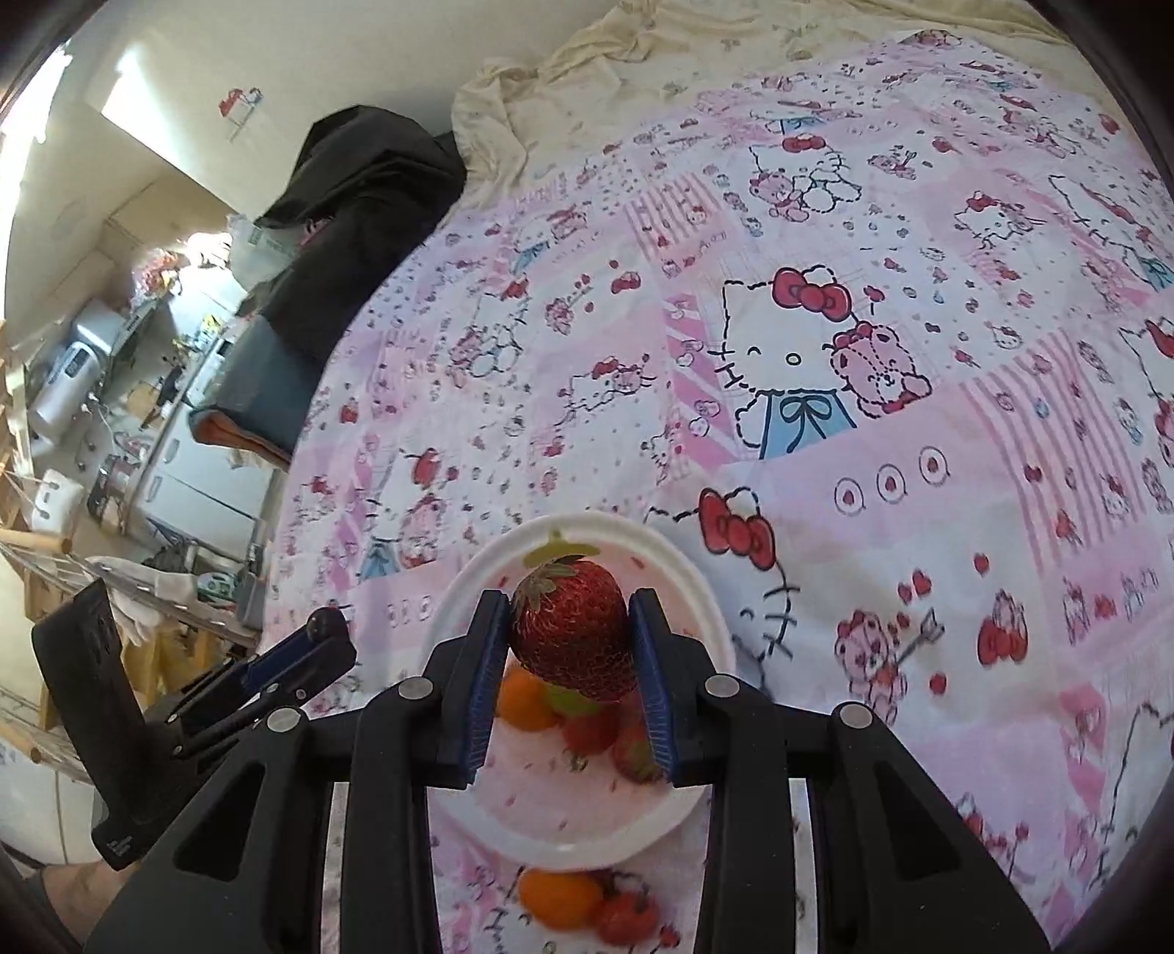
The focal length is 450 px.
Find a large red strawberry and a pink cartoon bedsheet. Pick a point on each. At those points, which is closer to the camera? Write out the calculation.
Large red strawberry: pixel (569, 634), depth ≈ 11.4 cm
Pink cartoon bedsheet: pixel (845, 326), depth ≈ 20.7 cm
Comparison: 11.4 < 20.7
Answer: large red strawberry
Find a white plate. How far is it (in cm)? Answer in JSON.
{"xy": [540, 806], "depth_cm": 20.5}
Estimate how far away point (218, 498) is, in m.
2.00
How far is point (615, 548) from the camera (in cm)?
24.4
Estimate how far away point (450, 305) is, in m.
0.50
